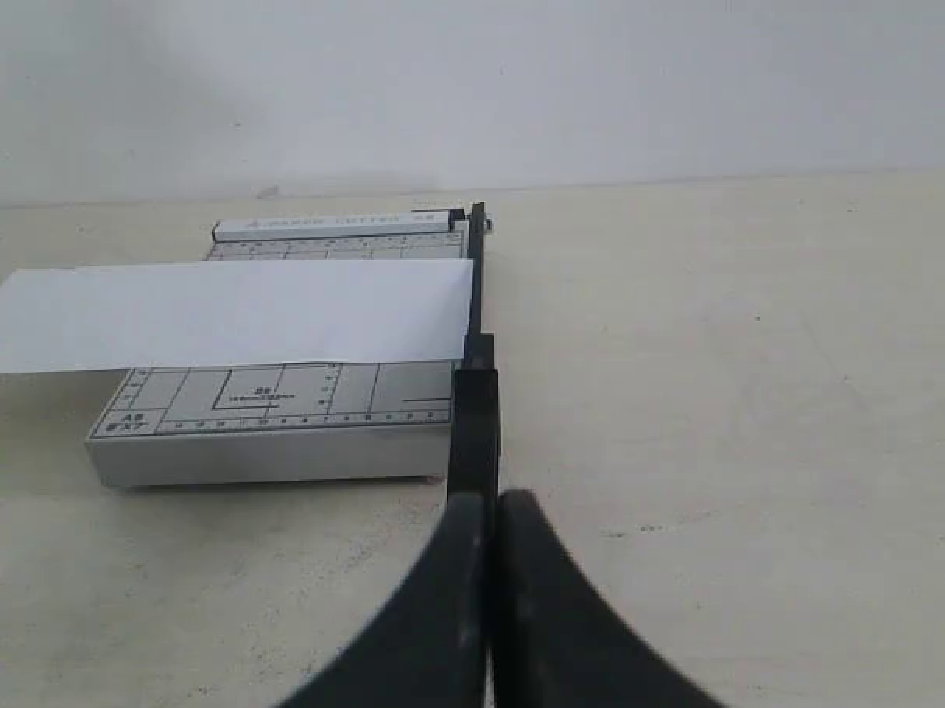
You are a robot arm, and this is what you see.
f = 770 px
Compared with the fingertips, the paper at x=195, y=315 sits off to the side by 0.175 m to the left.
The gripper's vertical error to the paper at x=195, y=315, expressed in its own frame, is 0.074 m down.
